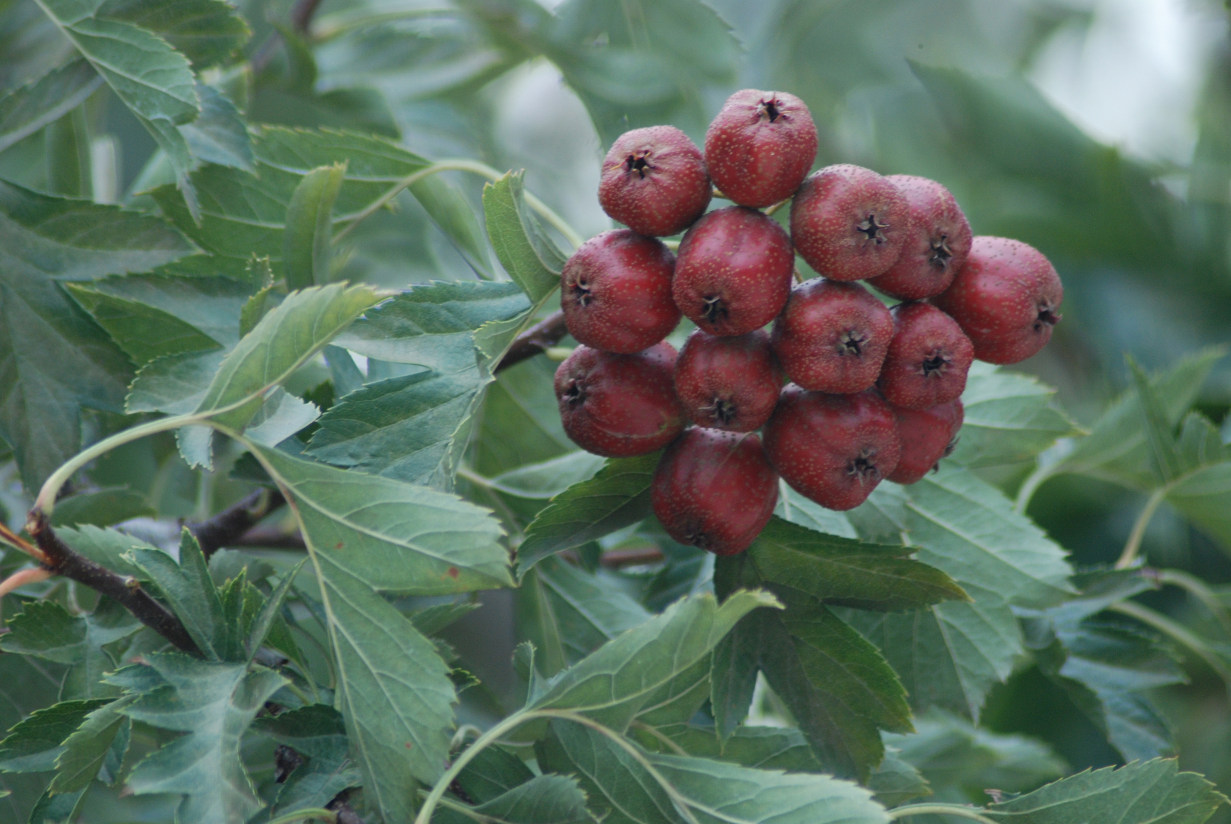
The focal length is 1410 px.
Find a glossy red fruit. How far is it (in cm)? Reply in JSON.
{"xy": [832, 444], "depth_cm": 17.5}
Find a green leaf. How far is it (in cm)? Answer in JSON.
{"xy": [591, 509], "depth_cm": 18.6}
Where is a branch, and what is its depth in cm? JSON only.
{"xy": [107, 583], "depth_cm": 17.2}
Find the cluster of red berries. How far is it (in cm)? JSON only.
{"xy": [817, 322], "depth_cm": 17.2}
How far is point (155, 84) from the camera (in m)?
0.20
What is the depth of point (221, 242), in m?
0.21
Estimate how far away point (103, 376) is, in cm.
20.2
